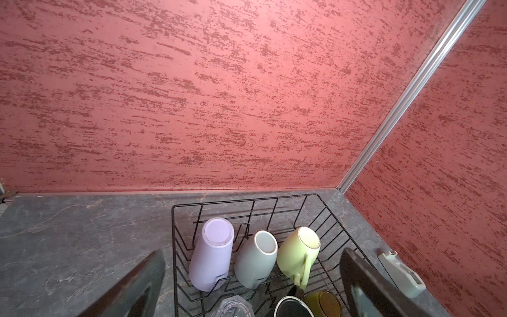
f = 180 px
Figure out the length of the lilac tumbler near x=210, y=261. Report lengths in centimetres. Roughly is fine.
about 14 cm
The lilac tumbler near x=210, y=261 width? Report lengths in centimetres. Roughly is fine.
about 7 cm
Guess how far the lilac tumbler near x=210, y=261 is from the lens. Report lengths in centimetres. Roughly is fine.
about 32 cm
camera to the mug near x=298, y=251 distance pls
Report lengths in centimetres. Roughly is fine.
about 41 cm
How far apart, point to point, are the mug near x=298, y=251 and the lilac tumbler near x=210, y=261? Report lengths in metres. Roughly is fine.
about 0.20 m
